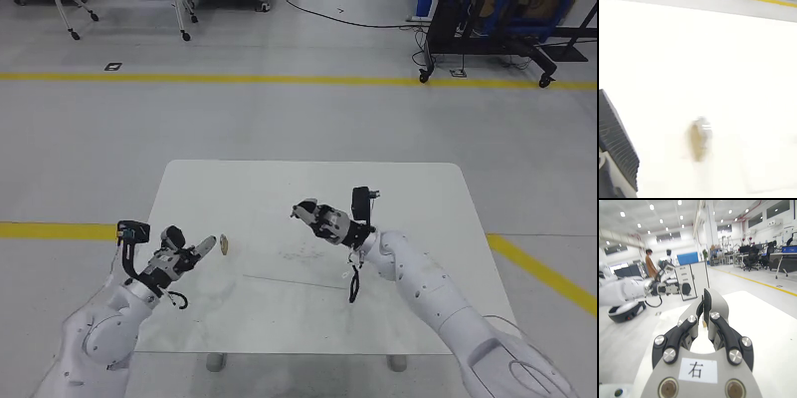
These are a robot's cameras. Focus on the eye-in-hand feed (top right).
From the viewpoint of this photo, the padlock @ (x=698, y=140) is 272 millimeters away.
